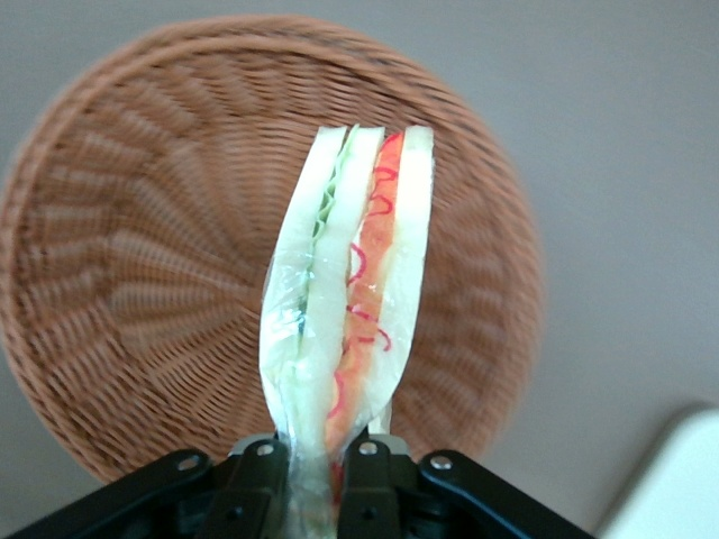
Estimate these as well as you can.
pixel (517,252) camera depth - 9.0 inches
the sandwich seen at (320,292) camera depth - 5.2 inches
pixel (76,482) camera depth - 12.3 inches
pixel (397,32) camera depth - 10.1 inches
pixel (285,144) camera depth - 10.1 inches
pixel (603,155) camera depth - 10.8 inches
